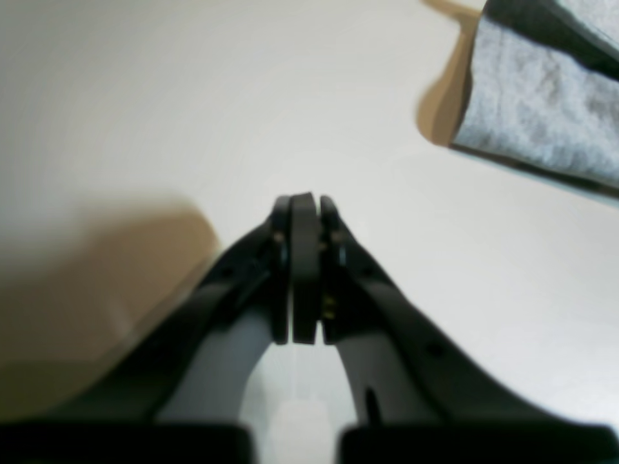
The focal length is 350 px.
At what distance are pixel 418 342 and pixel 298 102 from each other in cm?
16.2

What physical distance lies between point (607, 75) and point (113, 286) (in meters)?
0.275

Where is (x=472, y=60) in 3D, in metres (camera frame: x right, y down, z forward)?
(0.086, -0.091, 0.188)

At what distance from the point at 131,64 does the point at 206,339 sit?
0.659 ft

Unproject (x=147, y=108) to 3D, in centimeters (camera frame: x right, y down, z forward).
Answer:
(-9.1, -6.9, 19.4)

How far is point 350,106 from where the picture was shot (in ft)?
0.634

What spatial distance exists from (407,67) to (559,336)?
0.510ft

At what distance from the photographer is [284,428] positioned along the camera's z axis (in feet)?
0.465

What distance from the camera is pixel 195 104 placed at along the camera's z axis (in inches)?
7.70

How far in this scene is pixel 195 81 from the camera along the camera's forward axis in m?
0.201

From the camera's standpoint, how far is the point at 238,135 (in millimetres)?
189

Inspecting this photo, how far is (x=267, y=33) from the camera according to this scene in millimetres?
212

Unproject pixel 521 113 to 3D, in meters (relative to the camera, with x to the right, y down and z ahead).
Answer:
(0.100, -0.056, 0.167)

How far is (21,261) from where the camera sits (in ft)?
0.545

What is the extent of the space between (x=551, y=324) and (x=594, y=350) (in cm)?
1.9

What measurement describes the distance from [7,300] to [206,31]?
182 mm

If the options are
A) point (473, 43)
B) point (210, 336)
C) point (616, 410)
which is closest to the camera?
point (210, 336)

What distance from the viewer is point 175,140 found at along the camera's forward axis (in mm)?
188

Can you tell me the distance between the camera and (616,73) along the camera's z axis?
19.0cm

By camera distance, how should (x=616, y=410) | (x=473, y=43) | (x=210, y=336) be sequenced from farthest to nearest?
1. (x=473, y=43)
2. (x=616, y=410)
3. (x=210, y=336)

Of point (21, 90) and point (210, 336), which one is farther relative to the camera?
point (21, 90)

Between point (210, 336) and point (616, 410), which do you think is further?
point (616, 410)

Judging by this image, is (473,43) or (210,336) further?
(473,43)
